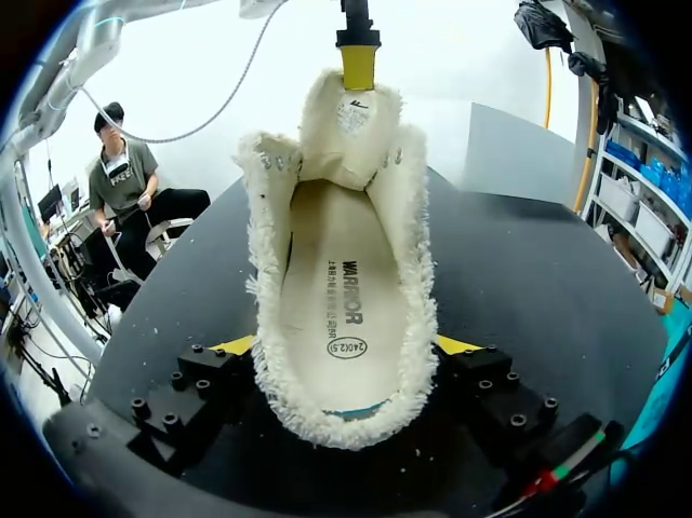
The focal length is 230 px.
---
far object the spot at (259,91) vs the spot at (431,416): spot at (259,91)
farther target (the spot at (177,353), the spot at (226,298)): spot at (226,298)
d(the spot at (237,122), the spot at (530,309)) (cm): 167.6
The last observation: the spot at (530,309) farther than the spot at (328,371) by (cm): 4.3
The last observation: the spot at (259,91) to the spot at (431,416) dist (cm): 160.8
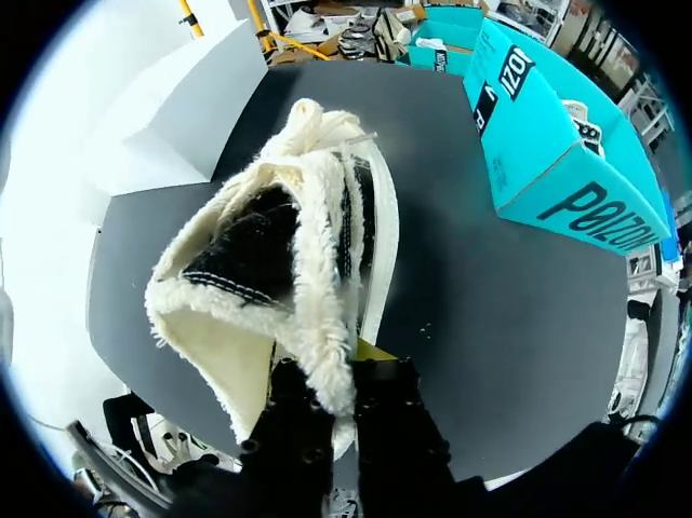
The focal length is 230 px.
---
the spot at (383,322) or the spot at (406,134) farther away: spot at (406,134)
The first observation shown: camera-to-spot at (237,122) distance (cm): 120.0
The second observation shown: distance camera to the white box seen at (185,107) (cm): 18.1
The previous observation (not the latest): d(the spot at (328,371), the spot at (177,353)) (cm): 10.4
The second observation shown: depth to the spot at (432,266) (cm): 22.4
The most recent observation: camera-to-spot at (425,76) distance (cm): 29.1
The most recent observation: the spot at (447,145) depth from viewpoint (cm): 25.5
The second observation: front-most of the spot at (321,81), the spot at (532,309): spot at (532,309)
